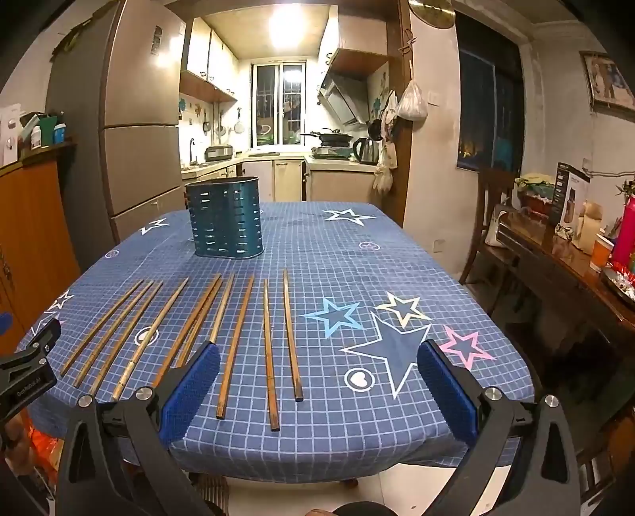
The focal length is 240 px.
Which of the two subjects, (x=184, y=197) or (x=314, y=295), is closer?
(x=314, y=295)

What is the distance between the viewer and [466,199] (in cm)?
141.8

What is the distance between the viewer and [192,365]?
0.086 m

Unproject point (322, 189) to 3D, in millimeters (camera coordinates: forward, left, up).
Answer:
(1621, -43, 558)

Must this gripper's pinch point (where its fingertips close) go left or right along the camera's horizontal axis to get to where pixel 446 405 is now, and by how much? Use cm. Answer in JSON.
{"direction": "right", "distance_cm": 4.9}

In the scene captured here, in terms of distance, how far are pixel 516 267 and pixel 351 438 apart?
1.035 meters

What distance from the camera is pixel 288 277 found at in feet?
1.235

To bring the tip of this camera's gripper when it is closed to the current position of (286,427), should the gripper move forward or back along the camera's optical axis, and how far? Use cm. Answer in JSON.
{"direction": "forward", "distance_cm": 3.7}

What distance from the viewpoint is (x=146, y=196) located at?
0.851 m

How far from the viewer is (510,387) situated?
6.80 inches

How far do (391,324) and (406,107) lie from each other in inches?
52.06

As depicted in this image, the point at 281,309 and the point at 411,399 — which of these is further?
the point at 281,309

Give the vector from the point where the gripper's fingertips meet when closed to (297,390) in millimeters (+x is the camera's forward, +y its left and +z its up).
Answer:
(65, 18, -68)

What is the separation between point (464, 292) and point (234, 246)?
399 mm

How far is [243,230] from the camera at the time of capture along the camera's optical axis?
411 millimetres

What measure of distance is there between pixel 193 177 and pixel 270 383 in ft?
5.689

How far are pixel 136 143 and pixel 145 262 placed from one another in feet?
2.325

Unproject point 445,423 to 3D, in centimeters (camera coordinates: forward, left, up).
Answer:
(15.7, -11.0, -13.0)

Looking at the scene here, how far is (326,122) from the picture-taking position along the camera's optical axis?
2.932m

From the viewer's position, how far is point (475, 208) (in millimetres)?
1452

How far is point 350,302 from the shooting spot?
0.320 metres

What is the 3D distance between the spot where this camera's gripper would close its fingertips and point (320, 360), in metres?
0.117

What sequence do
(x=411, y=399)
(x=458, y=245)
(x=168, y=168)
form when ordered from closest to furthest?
(x=411, y=399), (x=168, y=168), (x=458, y=245)

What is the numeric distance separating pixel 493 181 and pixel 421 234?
0.719 meters

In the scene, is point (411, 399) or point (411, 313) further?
point (411, 313)

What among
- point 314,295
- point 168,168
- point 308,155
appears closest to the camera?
point 314,295

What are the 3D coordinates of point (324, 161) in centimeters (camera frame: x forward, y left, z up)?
(177.2, -6.2, 84.6)
